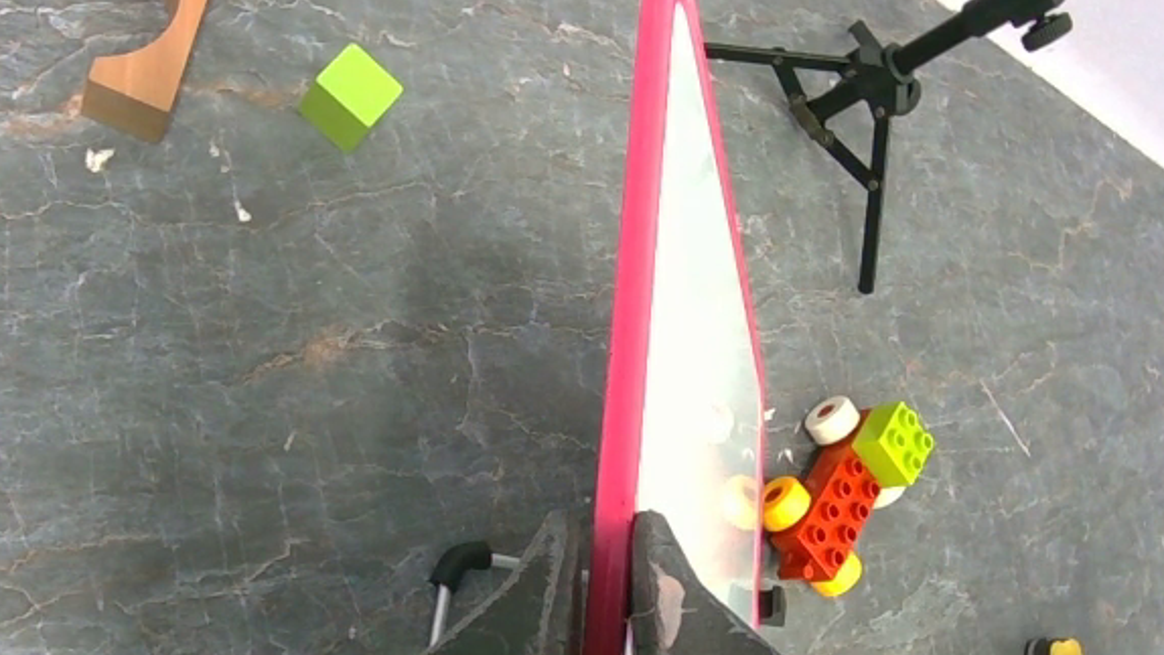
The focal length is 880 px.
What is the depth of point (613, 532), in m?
0.134
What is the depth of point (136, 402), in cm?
28.5
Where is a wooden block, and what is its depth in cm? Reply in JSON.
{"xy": [132, 82], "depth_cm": 28.1}
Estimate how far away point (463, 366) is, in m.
0.358
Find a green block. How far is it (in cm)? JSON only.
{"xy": [353, 92], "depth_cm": 32.6}
